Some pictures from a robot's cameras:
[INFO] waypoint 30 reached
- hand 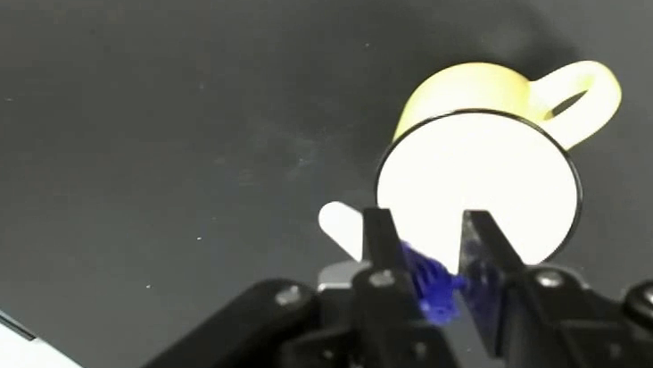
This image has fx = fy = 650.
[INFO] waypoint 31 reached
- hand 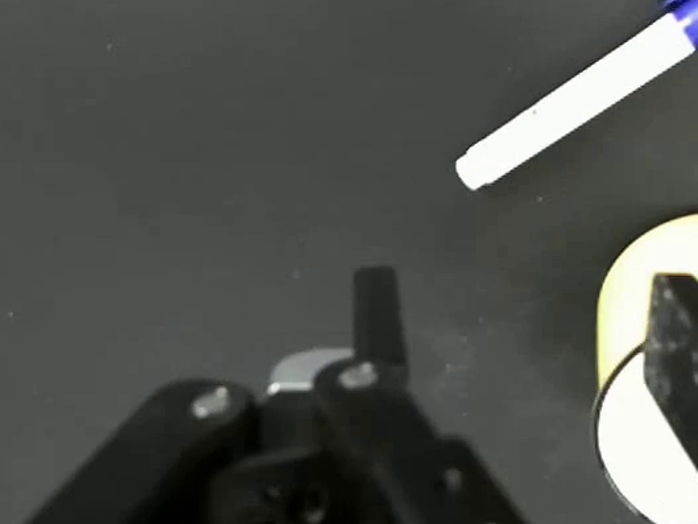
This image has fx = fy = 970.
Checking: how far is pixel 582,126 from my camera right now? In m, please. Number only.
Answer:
0.369
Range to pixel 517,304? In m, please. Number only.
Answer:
0.411
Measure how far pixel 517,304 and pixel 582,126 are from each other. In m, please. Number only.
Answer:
0.084
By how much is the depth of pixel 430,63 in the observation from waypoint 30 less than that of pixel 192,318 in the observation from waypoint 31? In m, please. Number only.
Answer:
0.067
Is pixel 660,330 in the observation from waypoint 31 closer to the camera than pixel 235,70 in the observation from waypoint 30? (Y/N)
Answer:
Y
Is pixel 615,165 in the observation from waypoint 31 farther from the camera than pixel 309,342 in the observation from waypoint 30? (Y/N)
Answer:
Y
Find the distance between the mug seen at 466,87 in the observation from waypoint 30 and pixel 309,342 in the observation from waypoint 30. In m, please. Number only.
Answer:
0.241
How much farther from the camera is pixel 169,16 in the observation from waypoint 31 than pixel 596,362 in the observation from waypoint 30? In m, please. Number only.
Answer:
0.283
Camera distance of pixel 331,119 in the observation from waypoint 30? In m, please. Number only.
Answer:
0.409
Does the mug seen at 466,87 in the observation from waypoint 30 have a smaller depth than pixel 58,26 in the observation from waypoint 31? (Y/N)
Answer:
Y
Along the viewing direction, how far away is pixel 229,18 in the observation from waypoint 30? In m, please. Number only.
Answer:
0.390
